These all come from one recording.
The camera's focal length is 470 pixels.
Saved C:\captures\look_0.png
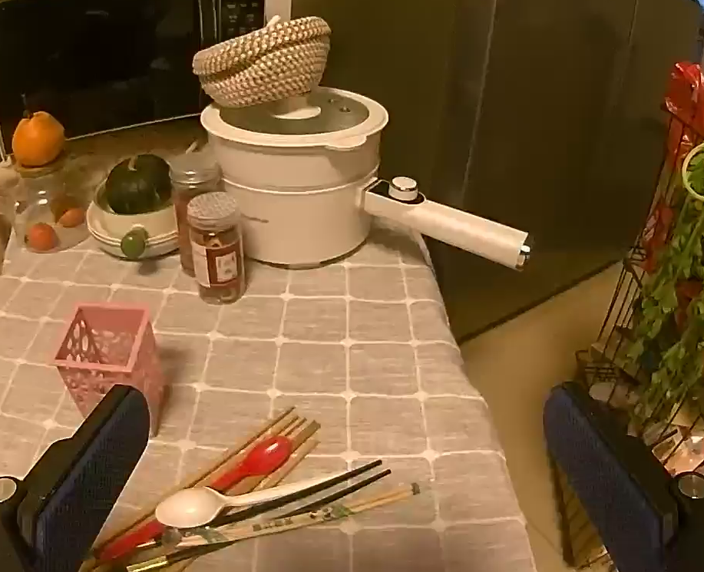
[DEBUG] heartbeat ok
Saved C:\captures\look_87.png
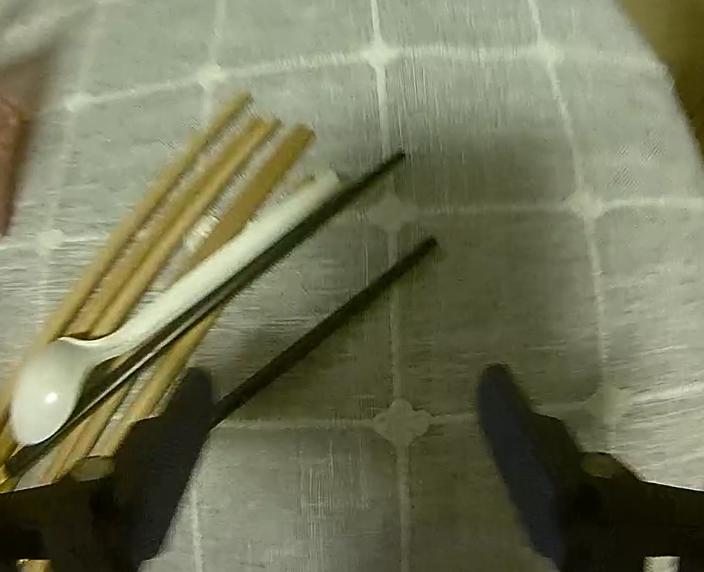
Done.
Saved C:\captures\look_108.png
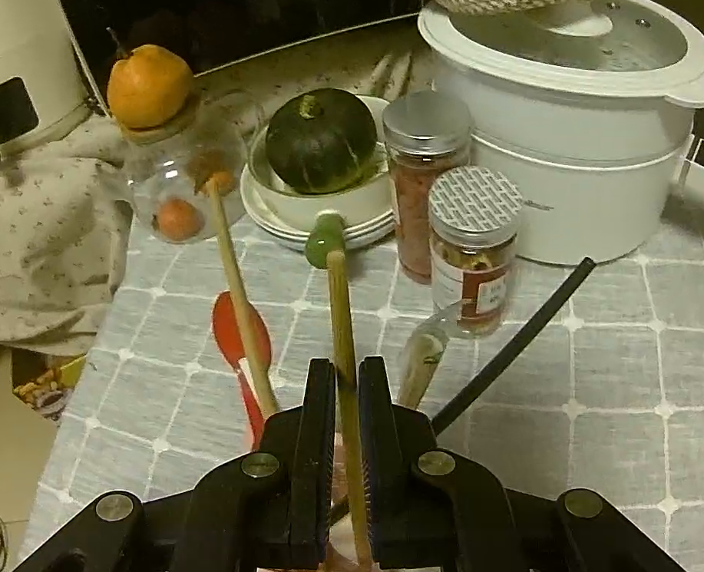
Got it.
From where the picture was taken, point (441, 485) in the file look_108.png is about 3 inches away.
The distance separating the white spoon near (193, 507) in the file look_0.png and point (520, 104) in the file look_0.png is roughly 25 inches.
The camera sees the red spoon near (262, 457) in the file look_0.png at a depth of 15 inches.
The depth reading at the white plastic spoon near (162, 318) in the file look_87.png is 6 inches.
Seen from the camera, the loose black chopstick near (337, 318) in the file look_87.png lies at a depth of 6 inches.
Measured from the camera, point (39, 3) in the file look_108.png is 15 inches away.
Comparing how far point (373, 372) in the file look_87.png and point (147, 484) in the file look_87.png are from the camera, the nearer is point (147, 484) in the file look_87.png.
